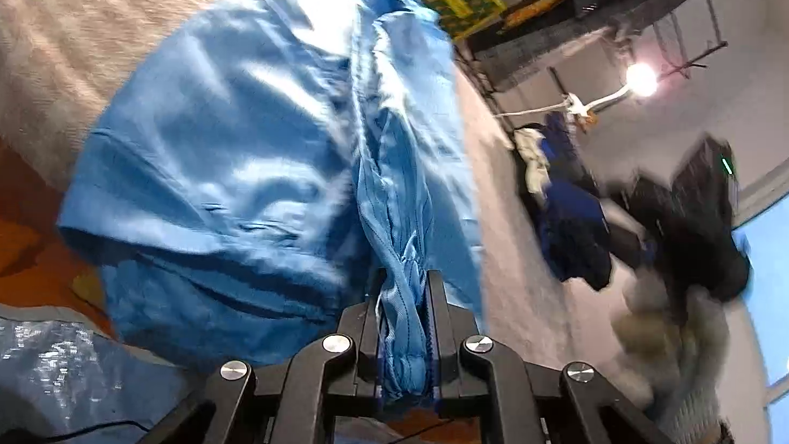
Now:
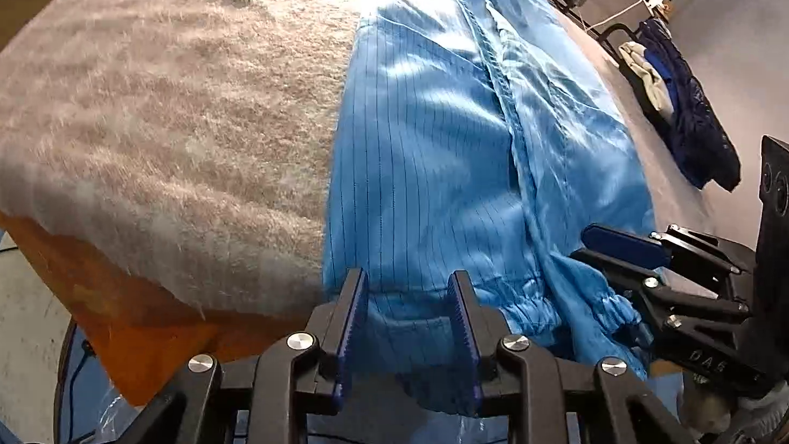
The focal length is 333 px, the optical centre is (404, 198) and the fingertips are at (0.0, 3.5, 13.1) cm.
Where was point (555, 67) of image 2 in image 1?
[411, 101]
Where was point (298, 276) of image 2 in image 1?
[65, 129]
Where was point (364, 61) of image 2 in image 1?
[211, 12]
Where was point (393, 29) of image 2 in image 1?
[258, 4]
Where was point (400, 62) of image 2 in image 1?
[246, 29]
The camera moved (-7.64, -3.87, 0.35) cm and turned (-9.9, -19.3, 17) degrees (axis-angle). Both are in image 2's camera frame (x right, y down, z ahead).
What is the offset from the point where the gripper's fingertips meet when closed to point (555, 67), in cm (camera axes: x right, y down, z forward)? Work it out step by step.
Match in image 1: (411, 101)
Lens distortion: too large to triangulate
Estimated depth ≈ 26.8 cm
Right of the camera ≈ 14.0 cm
Down from the camera ≈ -12.1 cm
From the fingertips = (right, down, depth) - fingertips = (14.0, -12.1, 26.8) - (0.0, 3.5, 13.1) = (14.0, -15.6, 13.7) cm
Between the fingers? no
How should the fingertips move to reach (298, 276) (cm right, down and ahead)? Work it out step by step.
Match in image 1: (65, 129)
Lens distortion: too large to triangulate
Estimated depth ≈ 12.2 cm
Right of the camera ≈ -4.1 cm
Down from the camera ≈ 3.0 cm
From the fingertips = (right, down, depth) - fingertips = (-4.1, 3.0, 12.2) - (0.0, 3.5, 13.1) = (-4.1, -0.5, -0.9) cm
Between the fingers? maybe
